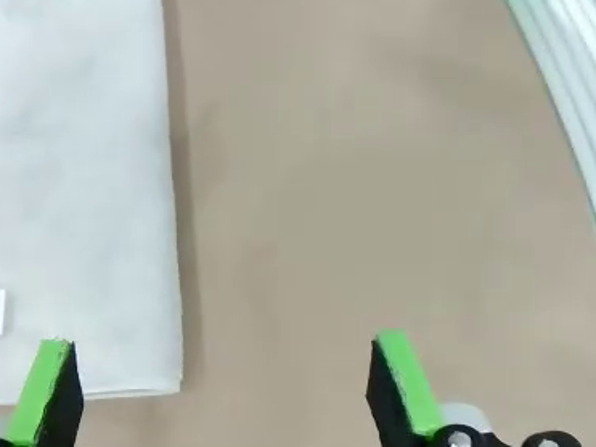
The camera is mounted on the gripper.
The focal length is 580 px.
depth of the point at (190, 446)
a. 53.6 centimetres b. 32.0 centimetres
-> b.
Need the camera-distance difference: the point at (269, 97) minus the point at (7, 378).
a. 13.8 centimetres b. 9.5 centimetres
-> b.
Quick one: depth of the point at (179, 377)?
a. 19.1 centimetres b. 10.8 centimetres c. 33.5 centimetres
-> c.
What distance is the point at (447, 132) from the camera at?
a. 41.7 centimetres b. 19.9 centimetres
-> a.
the depth at the point at (224, 235)?
a. 37.4 centimetres b. 178.8 centimetres c. 390.9 centimetres d. 81.8 centimetres
-> a.
How far does the camera sit from the point at (132, 332)?
a. 34.2 centimetres b. 17.8 centimetres c. 9.3 centimetres d. 4.8 centimetres
-> a.
